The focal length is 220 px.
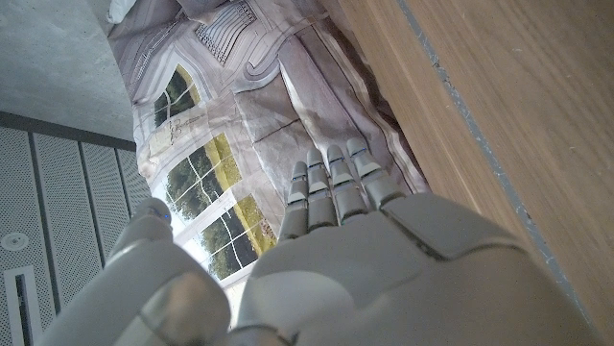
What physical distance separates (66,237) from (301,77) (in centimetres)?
129.7

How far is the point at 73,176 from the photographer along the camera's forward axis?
3.759ft

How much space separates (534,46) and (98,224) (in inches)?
64.19

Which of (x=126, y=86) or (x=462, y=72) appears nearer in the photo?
(x=462, y=72)

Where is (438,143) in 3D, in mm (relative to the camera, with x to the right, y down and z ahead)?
(237, -55, 373)

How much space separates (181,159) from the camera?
626 millimetres

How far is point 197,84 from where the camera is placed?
0.742m

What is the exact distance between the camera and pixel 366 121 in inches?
21.96

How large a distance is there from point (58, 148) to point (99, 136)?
0.220 meters

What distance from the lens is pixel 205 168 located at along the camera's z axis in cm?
60.4

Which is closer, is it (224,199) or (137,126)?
(224,199)

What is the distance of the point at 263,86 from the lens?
657 mm

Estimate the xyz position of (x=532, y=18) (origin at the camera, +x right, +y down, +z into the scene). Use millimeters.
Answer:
(166, -105, 155)

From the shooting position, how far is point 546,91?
0.166 m

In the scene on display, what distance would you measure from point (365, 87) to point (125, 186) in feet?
4.988

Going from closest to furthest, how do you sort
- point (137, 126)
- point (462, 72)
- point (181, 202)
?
point (462, 72)
point (181, 202)
point (137, 126)

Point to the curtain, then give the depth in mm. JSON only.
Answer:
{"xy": [241, 87], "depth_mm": 672}

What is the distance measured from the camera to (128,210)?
1.297 meters
